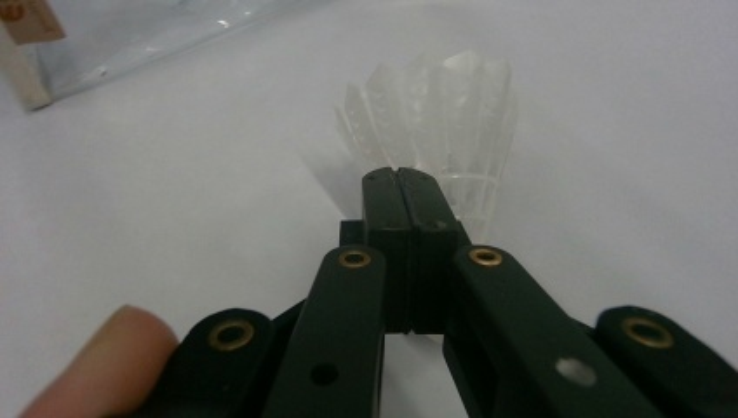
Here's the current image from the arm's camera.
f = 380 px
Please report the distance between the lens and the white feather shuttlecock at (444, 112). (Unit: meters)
0.151 meters
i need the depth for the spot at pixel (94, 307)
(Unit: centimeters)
12.9 centimeters
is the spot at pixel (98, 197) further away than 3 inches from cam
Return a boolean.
true
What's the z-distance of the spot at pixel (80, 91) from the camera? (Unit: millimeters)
178 millimeters
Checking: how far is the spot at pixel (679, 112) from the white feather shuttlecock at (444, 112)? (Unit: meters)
0.113 meters
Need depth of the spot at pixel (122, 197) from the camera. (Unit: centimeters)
15.1 centimeters
